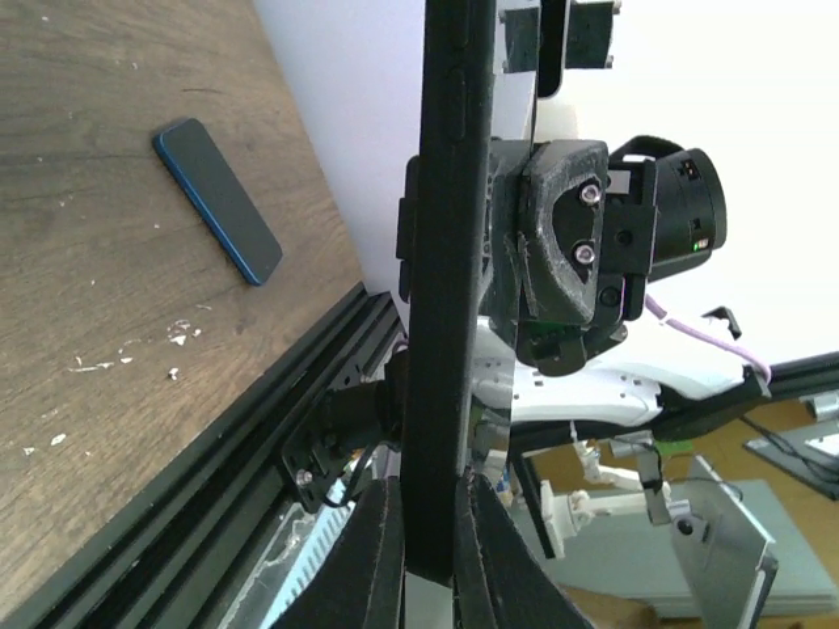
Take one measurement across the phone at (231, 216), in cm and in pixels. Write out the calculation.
Real size ~ 14.5 cm
Opposite edges: (172, 127), (270, 274)
Size in the image = sqrt((270 - 172)**2 + (274 - 127)**2) = 177 px
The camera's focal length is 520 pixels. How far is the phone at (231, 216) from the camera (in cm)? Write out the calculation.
Depth = focal length * real size / size in the image = 520 * 14.5 / 177 = 42.6 cm
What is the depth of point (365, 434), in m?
0.483
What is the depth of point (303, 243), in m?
0.581
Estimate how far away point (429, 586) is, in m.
0.086
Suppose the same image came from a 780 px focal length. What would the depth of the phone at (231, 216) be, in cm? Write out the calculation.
Depth = focal length * real size / size in the image = 780 * 14.5 / 177 = 63.9 cm
